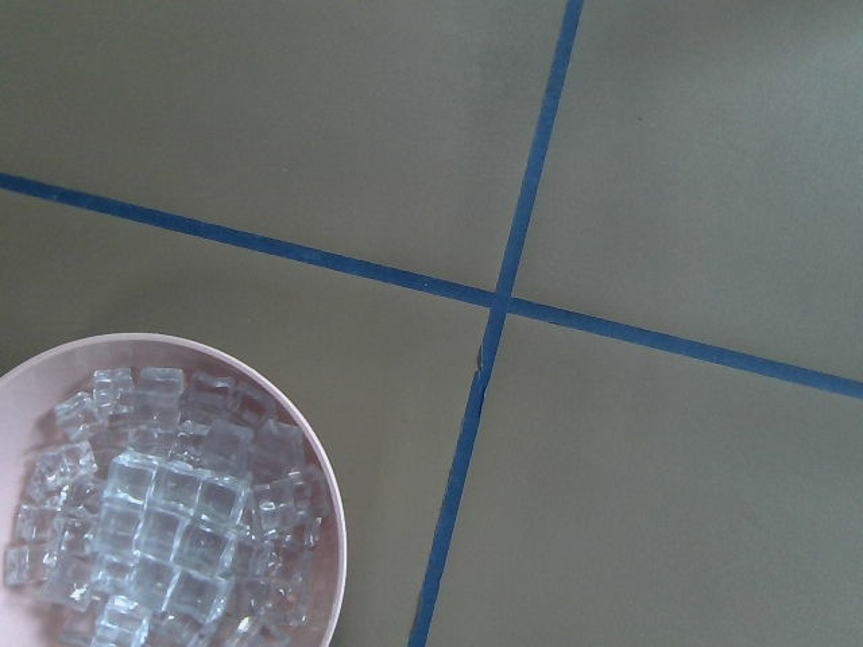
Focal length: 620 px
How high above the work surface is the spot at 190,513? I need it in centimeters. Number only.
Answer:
5.8
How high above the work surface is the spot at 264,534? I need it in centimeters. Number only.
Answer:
5.1
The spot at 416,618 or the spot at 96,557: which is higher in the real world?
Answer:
spot at 96,557
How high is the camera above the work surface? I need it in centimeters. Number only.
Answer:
38.6
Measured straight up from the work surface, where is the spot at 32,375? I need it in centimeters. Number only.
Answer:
8.9
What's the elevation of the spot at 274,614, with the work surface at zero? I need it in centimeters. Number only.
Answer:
4.8
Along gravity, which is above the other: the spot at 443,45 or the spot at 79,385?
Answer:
spot at 79,385
